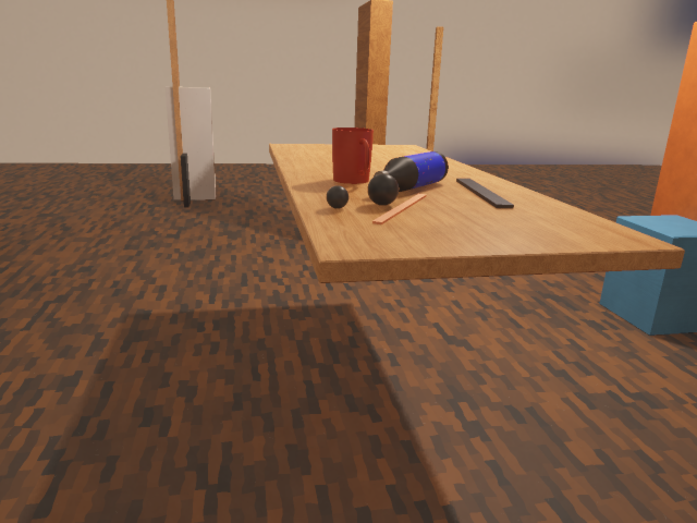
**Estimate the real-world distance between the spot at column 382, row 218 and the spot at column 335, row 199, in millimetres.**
97

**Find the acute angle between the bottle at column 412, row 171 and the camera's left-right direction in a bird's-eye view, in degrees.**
53

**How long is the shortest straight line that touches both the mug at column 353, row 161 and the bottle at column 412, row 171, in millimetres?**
36

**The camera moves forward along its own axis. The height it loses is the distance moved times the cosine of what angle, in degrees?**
71

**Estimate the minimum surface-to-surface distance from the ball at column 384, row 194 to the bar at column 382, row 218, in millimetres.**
12

